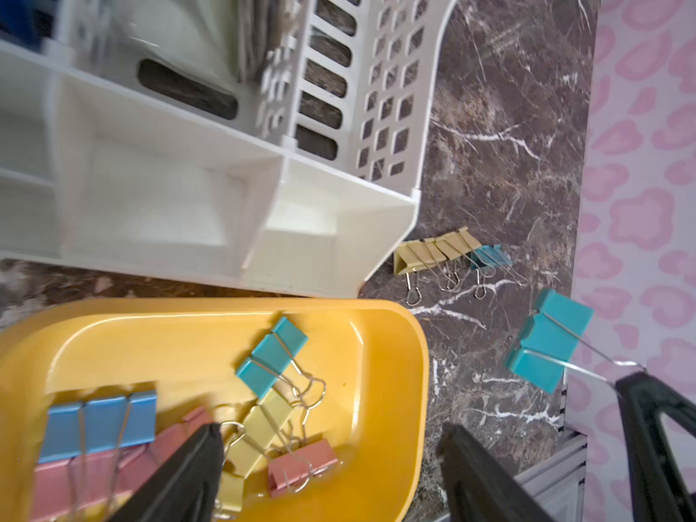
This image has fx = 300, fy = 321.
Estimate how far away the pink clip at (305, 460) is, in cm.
21.5
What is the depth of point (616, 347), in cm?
49.7
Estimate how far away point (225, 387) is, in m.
0.210
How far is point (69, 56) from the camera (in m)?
0.097
